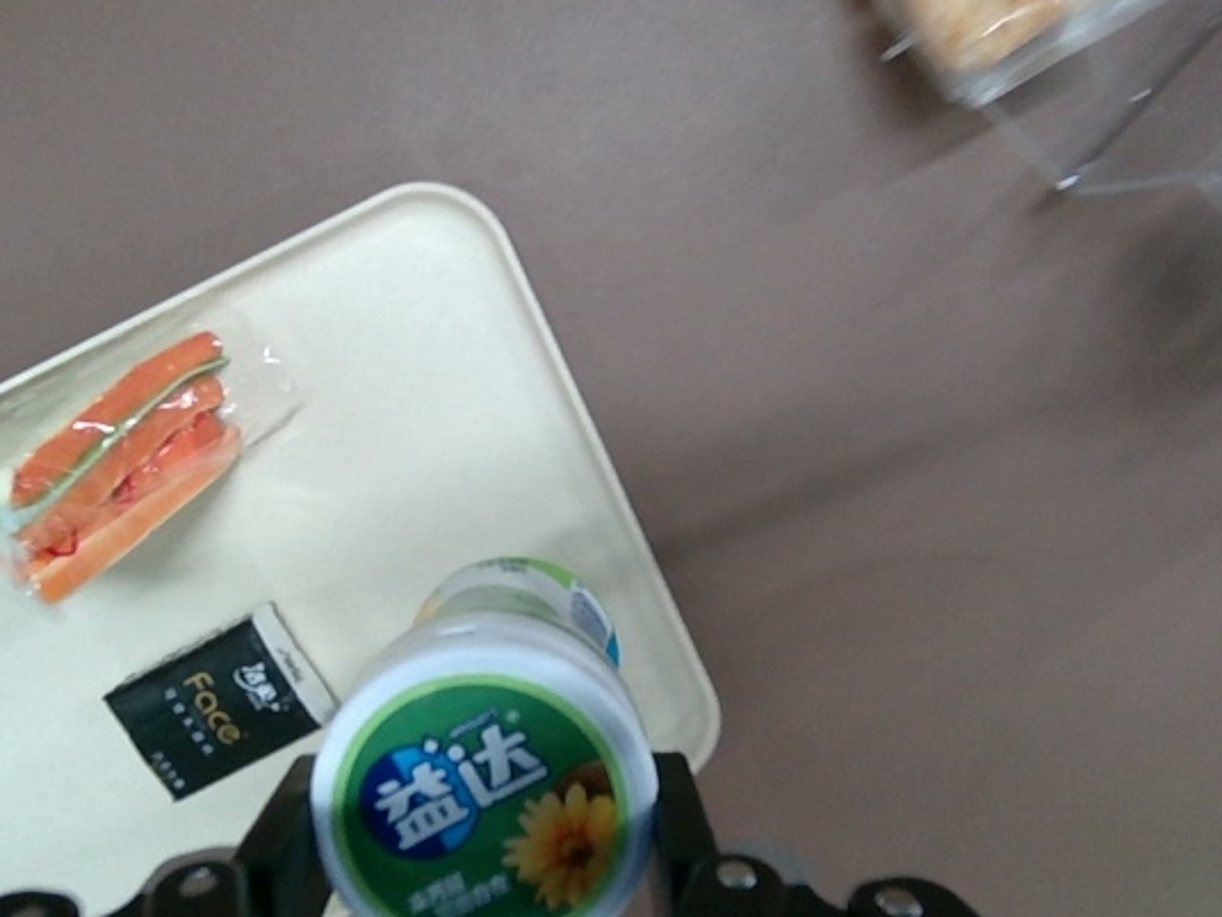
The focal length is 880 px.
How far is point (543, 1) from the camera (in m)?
0.318
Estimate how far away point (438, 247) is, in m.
0.334
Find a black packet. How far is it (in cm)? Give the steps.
Position in the image: (240, 694)
Endpoints: (140, 750), (306, 659)
Span in pixels = sqrt((306 - 140)^2 + (750 - 659)^2) = 189 px
Actual span: about 7.4 cm
Distance from the camera = focal length * actual span / span in pixels = 880 * 7.4 / 189 = 34.5 cm
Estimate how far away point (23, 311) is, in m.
0.344
